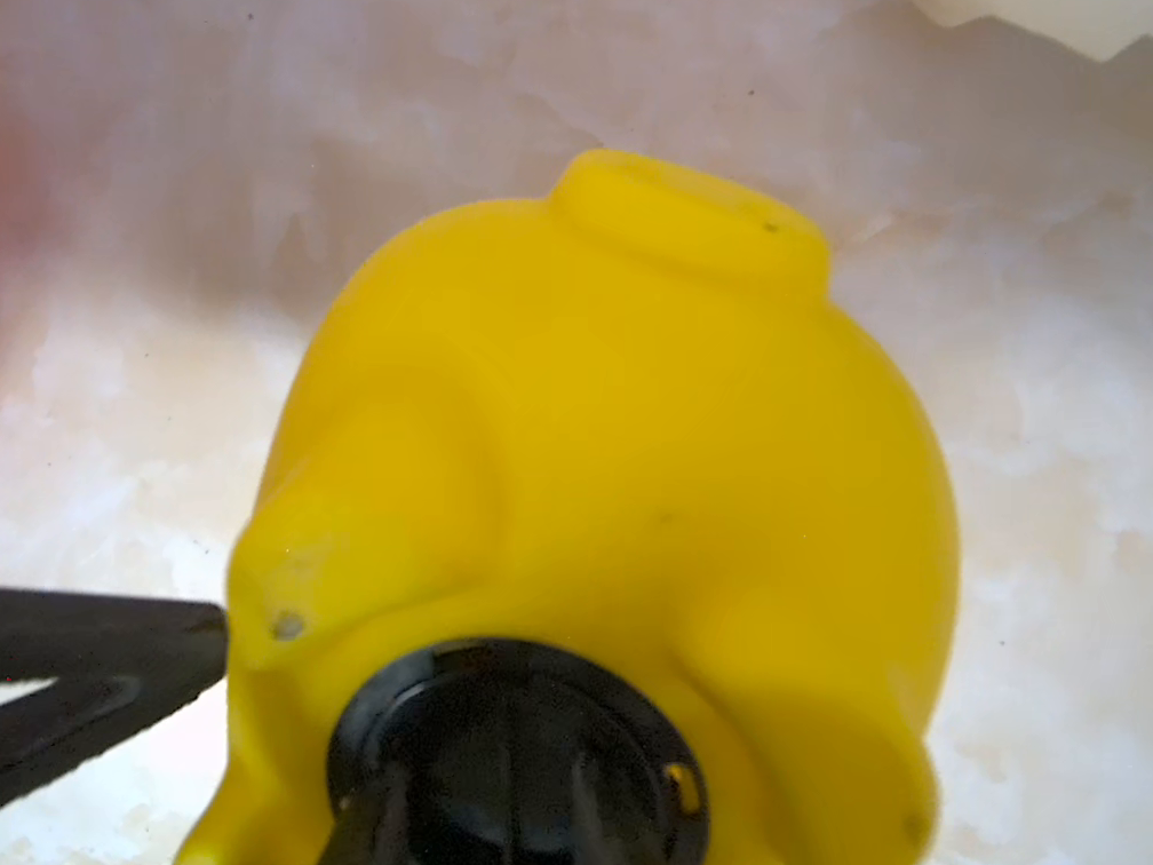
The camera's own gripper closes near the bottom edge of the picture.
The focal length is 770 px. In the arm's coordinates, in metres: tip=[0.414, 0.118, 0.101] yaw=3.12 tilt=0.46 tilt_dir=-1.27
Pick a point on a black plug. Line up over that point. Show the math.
Black plug: at (522, 699)
Spot straight below the gripper: (491, 807)
Offset right in the picture ≈ 0.004 m
Offset up in the picture ≈ 0.015 m
Picture right, in the arm's axes = (cos(yaw), sin(yaw)) = (cos(3.12), sin(3.12)) = (-1.000, 0.022)
Picture up, in the arm's axes = (-sin(yaw), cos(yaw)) = (-0.022, -1.000)
Move = offset right × picture right + offset up × picture up = 0.004 × (-1.000, 0.022) + 0.015 × (-0.022, -1.000) = (-0.004, -0.015) m
Goal = tip + move = (0.414, 0.118) + (-0.004, -0.015) = (0.410, 0.103) m
Length of the move = √((-0.004)² + (-0.015)²) = 0.016 m
Lined up already (within 0.02 m)? 0.016 < 0.02, so yes
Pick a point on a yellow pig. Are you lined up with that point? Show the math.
Yellow pig: at (603, 421)
Spot straight below the gripper: (491, 807)
Offset right in the picture ≈ 0.013 m
Offset up in the picture ≈ 0.045 m
Picture right, in the arm's axes = (cos(yaw), sin(yaw)) = (cos(3.12), sin(3.12)) = (-1.000, 0.022)
Picture up, in the arm's axes = (-sin(yaw), cos(yaw)) = (-0.022, -1.000)
Move = offset right × picture right + offset up × picture up = 0.013 × (-1.000, 0.022) + 0.045 × (-0.022, -1.000) = (-0.014, -0.045) m
Goal = tip + move = (0.414, 0.118) + (-0.014, -0.045) = (0.400, 0.073) m
Length of the move = √((-0.014)² + (-0.045)²) = 0.047 m
Lined up (within 0.02 m)? 0.047 ≥ 0.02, so no
